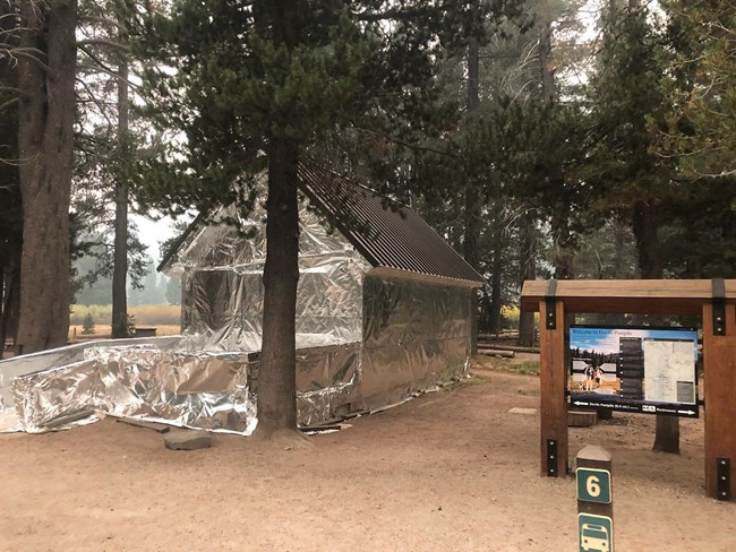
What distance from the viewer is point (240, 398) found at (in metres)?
9.42

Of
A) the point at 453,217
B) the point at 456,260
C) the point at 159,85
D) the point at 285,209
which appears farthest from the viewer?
the point at 453,217

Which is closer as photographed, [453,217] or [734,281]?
[734,281]

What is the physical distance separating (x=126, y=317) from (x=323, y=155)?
833 inches

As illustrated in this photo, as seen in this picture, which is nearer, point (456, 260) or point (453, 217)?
point (456, 260)

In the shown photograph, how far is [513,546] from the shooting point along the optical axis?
4582 millimetres

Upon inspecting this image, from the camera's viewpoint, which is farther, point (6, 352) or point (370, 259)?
point (6, 352)

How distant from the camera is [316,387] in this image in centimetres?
1051

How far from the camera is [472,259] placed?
2386 centimetres

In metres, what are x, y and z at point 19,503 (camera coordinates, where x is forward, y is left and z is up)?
(5.92, 3.88, -2.54)

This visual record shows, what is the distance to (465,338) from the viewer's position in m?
18.7

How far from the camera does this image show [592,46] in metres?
10.4

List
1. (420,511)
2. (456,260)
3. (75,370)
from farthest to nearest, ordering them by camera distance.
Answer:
(456,260) → (75,370) → (420,511)

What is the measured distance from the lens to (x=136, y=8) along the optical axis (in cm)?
766

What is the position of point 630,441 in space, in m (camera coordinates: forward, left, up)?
(9.11, -4.49, -2.84)

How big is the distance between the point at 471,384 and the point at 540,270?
1701 centimetres

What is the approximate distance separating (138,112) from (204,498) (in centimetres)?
528

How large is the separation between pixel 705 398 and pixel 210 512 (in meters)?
5.63

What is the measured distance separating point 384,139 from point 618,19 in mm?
4654

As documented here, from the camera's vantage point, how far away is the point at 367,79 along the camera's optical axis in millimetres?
8367

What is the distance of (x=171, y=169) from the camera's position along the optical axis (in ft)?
22.8

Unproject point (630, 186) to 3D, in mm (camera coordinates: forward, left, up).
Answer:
(7555, -3724, 1279)

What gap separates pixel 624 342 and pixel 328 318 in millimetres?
6945
